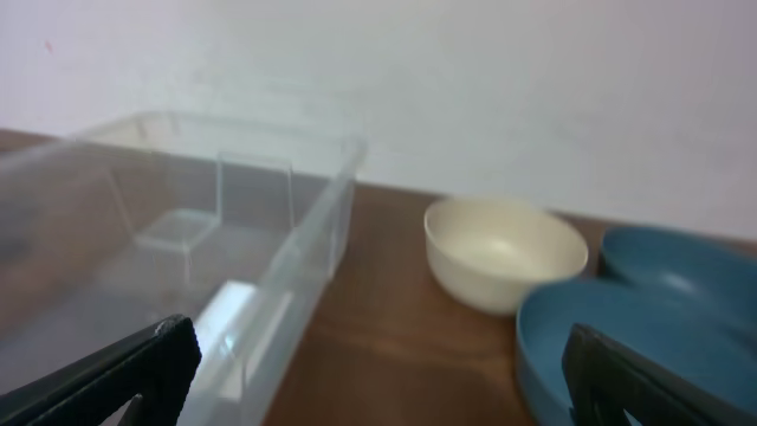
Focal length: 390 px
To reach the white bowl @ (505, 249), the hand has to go right.
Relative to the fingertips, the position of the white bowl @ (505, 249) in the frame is higher.
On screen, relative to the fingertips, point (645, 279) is higher.
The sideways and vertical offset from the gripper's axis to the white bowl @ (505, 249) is 16 cm to the right and 17 cm down.
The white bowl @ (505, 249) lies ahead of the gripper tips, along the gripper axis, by 34 cm.
